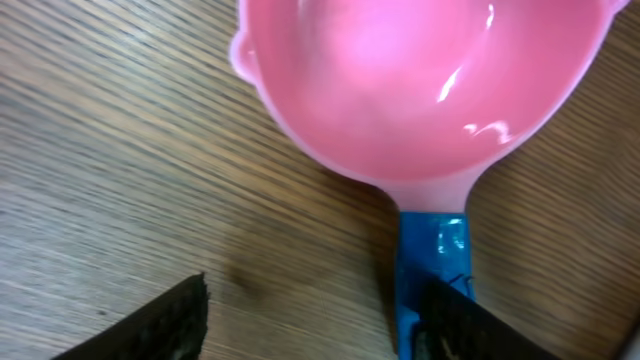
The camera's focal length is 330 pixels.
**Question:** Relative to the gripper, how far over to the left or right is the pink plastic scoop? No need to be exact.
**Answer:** right: 0.03 m

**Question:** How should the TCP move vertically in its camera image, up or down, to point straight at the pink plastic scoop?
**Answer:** up

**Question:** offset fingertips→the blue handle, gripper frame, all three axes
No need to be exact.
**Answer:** right: 0.04 m; up: 0.01 m; forward: 0.01 m

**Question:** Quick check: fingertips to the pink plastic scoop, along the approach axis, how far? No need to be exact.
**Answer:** 0.03 m

